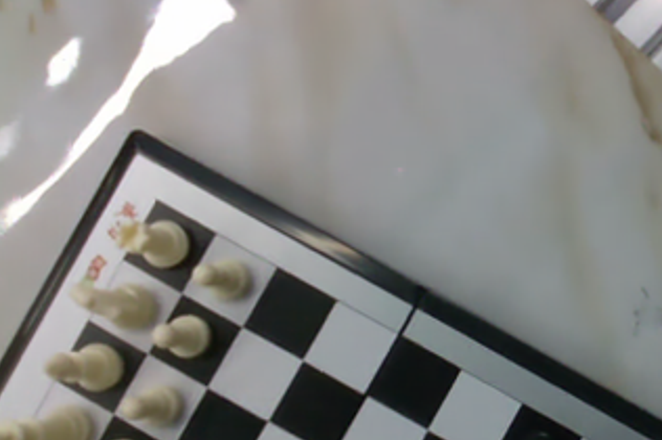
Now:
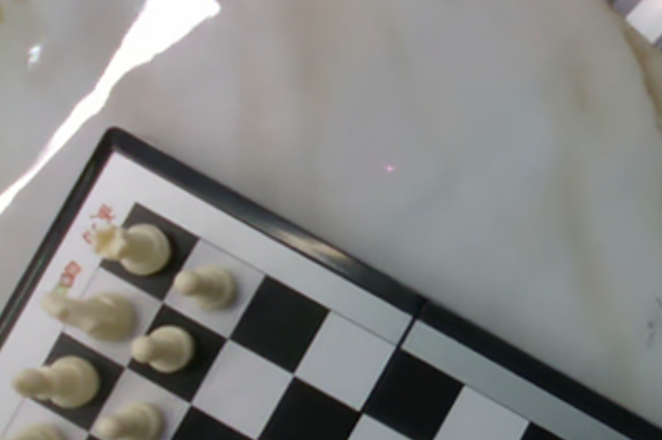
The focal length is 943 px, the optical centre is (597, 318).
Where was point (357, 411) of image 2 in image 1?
[361, 394]
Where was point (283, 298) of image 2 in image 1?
[294, 289]
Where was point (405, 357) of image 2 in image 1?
[406, 344]
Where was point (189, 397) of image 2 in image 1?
[206, 380]
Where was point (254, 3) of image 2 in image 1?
[268, 9]
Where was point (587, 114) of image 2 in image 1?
[577, 115]
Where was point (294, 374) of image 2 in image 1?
[303, 359]
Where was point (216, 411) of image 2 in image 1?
[231, 394]
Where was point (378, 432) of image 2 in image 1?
[381, 414]
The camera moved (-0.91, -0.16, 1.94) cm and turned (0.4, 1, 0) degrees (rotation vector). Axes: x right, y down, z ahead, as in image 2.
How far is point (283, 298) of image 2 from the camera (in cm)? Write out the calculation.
Same point in image 1: (294, 289)
Lens distortion: small
Without the rotation = (294, 289) rotated by (-0.4, -1, 0) degrees = (276, 295)
Disparity in x = 276 - 283 = -7 px, too small to triangulate
Depth ≈ 28.6 cm
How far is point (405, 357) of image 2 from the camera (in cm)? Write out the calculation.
Same point in image 1: (406, 344)
Lens distortion: small
Without the rotation = (406, 344) rotated by (-0.4, -1, 0) degrees = (389, 351)
Disparity in x = 389 - 405 = -16 px
Pixels from centre = 389 - 597 = -208 px
Depth = (focal length · move right - pixels from centre · move ahead) / disparity = (943 · (-0.91) - (-208) · 1.94) / (-16) = (-858.13 - (-403.52)) / (-16) = -454.61 / (-16) = 28.4 cm
